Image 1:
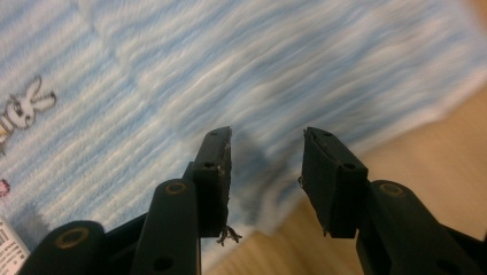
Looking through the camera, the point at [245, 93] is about 13.3 centimeters away.
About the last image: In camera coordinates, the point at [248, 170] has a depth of 13.1 centimeters.
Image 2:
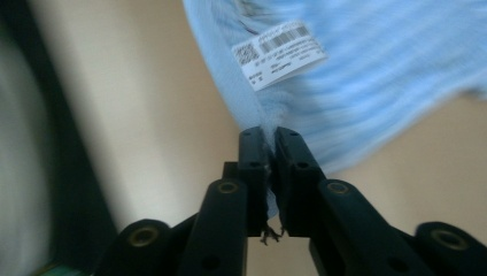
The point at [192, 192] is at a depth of 20.6 centimeters.
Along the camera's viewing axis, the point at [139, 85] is 20.8 centimeters out.
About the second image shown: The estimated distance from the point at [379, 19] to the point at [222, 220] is 25.3 centimeters.
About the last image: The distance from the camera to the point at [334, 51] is 22.3 centimeters.
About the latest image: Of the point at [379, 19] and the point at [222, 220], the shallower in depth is the point at [222, 220].
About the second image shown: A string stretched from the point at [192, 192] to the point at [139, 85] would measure 10.0 centimeters.
